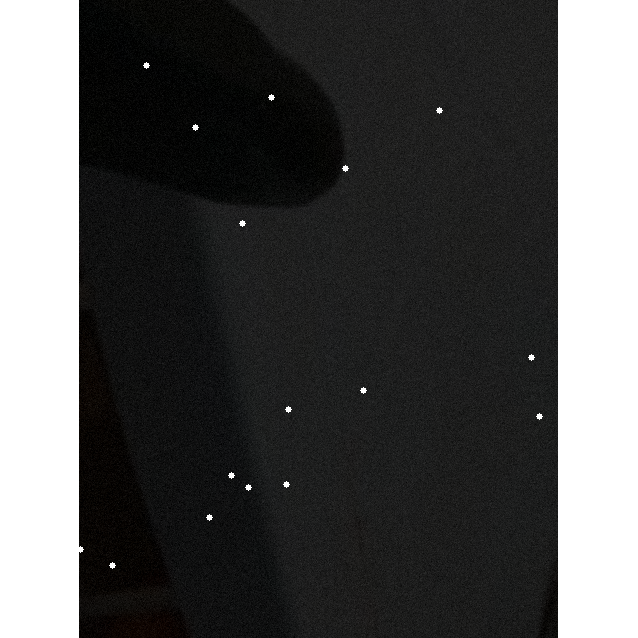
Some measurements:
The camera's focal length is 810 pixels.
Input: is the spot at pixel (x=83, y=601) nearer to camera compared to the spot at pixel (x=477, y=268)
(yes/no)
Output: No
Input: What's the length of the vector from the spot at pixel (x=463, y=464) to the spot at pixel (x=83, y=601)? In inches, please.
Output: 27 inches
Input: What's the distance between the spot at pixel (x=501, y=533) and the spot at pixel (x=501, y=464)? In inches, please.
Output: 1 inch
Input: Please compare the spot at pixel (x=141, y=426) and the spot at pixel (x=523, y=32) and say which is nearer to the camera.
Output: The spot at pixel (x=141, y=426)
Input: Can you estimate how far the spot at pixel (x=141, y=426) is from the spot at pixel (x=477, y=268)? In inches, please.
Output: 5 inches
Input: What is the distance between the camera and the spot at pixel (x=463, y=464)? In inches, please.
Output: 10 inches
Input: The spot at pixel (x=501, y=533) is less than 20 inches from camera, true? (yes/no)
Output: Yes
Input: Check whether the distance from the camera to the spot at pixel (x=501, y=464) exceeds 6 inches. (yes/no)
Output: Yes
